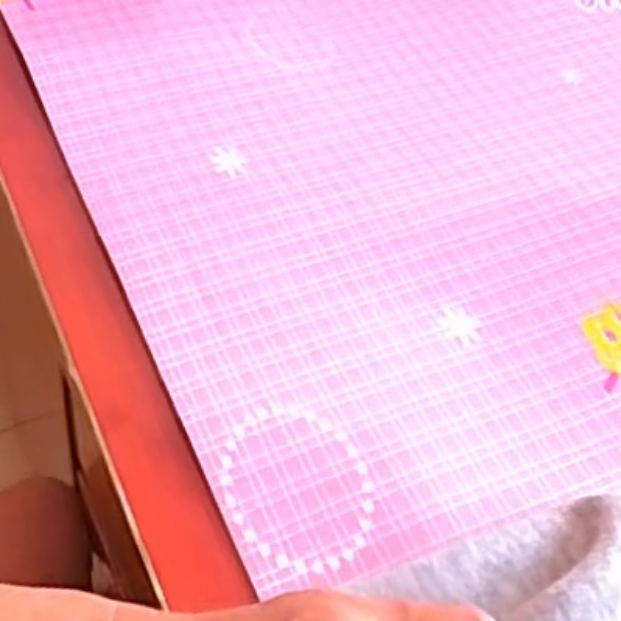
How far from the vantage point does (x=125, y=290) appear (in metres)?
0.455

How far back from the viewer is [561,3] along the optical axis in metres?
0.629

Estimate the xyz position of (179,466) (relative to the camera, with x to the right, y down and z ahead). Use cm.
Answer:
(-5.6, 6.5, 40.6)

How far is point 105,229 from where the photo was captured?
472 mm

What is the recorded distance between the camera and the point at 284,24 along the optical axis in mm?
590

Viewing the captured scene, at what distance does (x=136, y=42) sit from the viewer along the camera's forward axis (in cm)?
56.1

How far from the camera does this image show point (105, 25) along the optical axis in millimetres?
565

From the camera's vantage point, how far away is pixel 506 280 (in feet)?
1.611

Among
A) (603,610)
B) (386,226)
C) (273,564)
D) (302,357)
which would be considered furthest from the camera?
(386,226)

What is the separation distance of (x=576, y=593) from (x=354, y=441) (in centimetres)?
11.0

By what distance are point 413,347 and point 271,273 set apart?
7.8cm

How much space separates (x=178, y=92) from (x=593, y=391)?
0.275 metres

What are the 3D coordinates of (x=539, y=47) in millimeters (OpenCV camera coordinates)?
(144, -167, 603)

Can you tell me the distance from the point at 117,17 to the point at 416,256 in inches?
9.66

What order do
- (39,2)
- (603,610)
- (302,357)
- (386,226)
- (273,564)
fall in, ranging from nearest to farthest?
(603,610), (273,564), (302,357), (386,226), (39,2)

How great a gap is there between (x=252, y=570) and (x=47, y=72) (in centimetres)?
30.9

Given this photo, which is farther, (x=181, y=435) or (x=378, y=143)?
(x=378, y=143)

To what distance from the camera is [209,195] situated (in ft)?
1.619

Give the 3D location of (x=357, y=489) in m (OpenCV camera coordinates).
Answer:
(0.019, 0.074, 0.409)

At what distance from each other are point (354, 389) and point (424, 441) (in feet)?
0.125

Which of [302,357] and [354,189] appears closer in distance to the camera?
[302,357]

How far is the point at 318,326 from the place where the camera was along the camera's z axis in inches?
17.96
